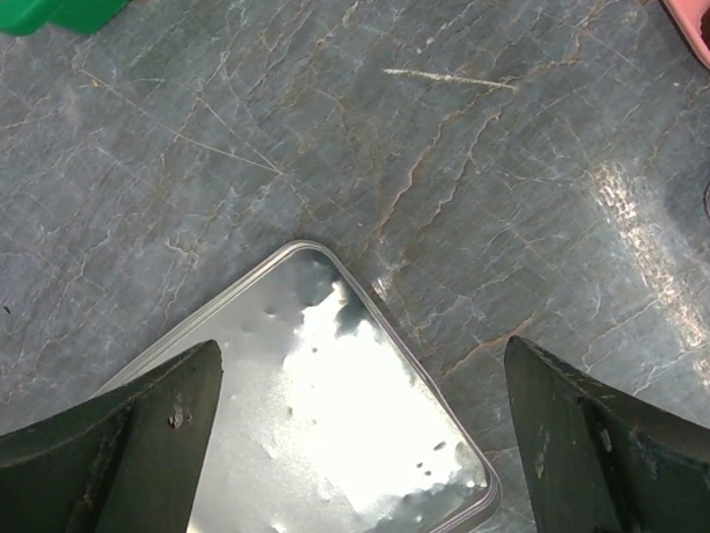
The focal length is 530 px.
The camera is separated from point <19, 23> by 24 cm.
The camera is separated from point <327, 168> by 28 cm.
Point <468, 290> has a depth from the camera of 28 cm.
